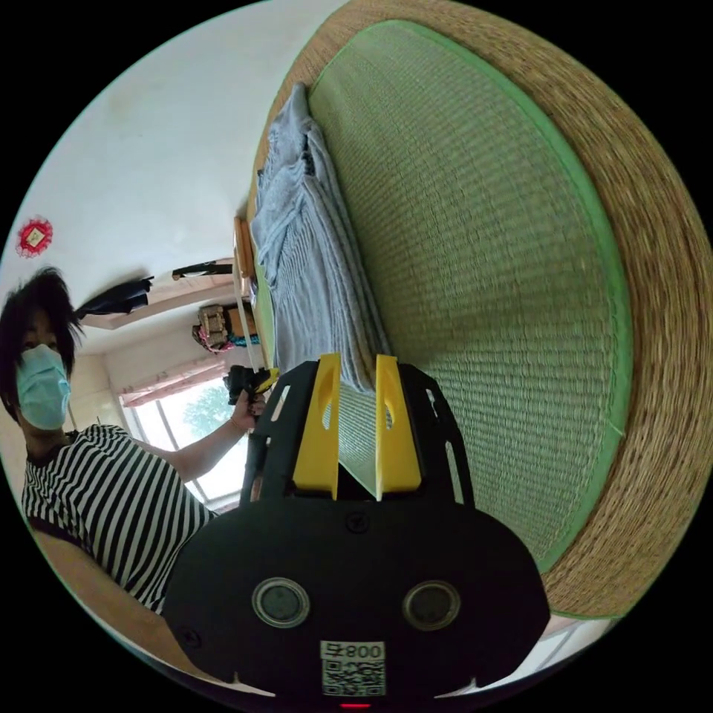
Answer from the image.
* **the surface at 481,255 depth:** 4 inches.
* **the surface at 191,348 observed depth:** 92 inches.
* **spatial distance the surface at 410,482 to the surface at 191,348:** 128 inches.
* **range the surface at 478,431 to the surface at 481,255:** 4 inches.
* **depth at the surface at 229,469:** 119 inches.
